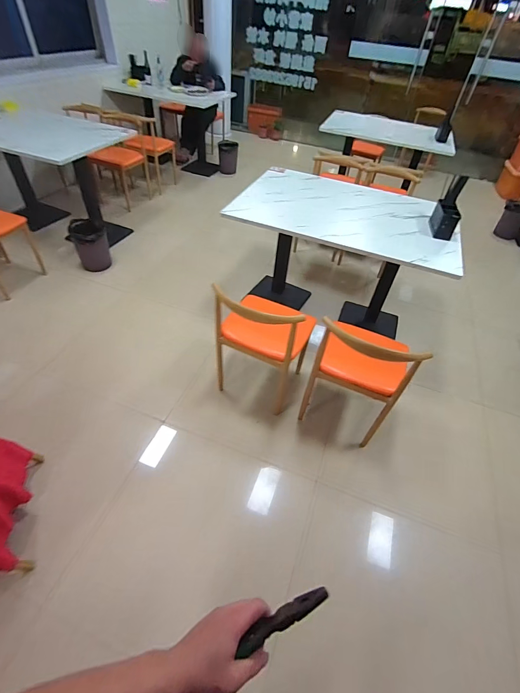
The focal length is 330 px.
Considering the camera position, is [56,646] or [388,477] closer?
[56,646]

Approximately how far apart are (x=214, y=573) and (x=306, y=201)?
2.124 meters

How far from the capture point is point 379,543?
161.1cm

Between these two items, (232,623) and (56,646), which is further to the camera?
(56,646)

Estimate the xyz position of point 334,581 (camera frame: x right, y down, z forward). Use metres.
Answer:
(0.350, 1.101, 1.553)

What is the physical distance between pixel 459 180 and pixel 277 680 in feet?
8.423

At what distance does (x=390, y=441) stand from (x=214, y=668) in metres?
1.705

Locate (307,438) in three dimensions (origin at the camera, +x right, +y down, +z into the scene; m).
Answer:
(0.274, 0.533, 1.919)

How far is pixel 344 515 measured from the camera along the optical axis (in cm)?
169.0

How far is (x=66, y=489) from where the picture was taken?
1600mm

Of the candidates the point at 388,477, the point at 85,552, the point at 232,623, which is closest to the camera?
the point at 232,623

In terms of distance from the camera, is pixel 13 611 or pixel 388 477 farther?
pixel 388 477

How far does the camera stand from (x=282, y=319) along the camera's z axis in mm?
1352

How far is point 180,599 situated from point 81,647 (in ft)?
1.257

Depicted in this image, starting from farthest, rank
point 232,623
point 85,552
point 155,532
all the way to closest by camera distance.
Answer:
point 155,532 > point 85,552 > point 232,623

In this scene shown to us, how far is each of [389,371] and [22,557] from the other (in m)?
2.251

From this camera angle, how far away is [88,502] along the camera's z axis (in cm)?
156.9

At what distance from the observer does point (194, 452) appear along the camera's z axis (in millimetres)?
1949

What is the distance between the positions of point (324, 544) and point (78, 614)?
1.069 metres

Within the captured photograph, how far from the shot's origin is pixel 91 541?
1.434 m

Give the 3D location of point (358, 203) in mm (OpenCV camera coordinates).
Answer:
(635, -919, 2134)

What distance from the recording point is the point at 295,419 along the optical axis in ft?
6.393

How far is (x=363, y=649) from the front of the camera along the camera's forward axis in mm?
1417
